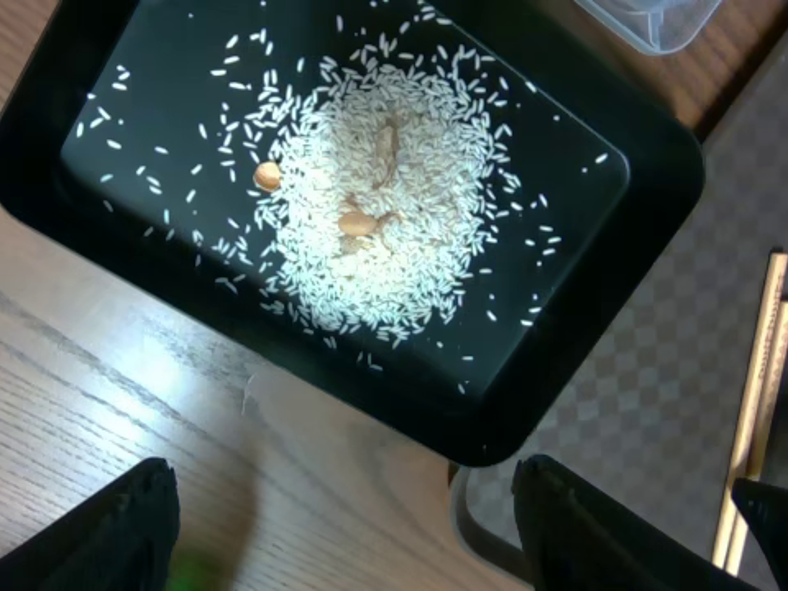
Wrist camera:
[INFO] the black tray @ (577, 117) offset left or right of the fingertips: right by 12 cm
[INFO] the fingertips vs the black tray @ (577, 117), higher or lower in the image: lower
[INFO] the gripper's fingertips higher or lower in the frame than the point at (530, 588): higher
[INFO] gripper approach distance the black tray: 21 cm
